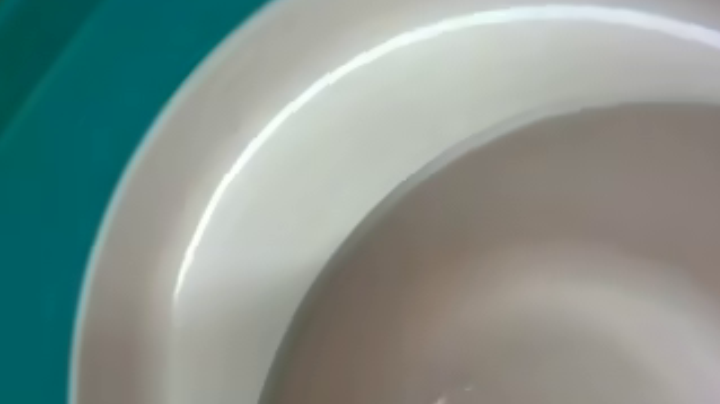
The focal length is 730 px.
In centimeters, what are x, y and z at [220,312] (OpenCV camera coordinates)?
(-3.1, 2.4, 15.7)

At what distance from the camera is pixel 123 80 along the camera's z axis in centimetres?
18.1

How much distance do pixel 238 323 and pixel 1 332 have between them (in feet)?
0.197

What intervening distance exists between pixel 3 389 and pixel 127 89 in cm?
7.9

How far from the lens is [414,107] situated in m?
0.169

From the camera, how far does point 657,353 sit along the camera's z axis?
5.49 inches

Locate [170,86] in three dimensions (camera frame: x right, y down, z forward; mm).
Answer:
(-48, -29, 179)

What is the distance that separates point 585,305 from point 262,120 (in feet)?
0.253

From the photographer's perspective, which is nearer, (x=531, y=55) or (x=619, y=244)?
(x=619, y=244)

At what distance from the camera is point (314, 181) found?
0.541ft

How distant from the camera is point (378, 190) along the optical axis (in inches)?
6.49

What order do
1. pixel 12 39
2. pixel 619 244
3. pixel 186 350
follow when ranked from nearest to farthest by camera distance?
pixel 619 244 → pixel 186 350 → pixel 12 39

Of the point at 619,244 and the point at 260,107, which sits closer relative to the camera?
the point at 619,244

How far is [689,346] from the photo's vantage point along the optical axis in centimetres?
13.9

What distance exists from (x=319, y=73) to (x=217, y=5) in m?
0.037

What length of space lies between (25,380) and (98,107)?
0.228 ft

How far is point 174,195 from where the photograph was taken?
15.5 centimetres

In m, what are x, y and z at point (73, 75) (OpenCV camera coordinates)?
(-0.074, -0.033, 0.182)

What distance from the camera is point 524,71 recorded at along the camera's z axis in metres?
0.170

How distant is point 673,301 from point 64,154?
0.138 meters

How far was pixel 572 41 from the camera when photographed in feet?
0.559

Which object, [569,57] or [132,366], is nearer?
[132,366]

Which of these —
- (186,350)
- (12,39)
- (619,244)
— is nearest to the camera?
(619,244)
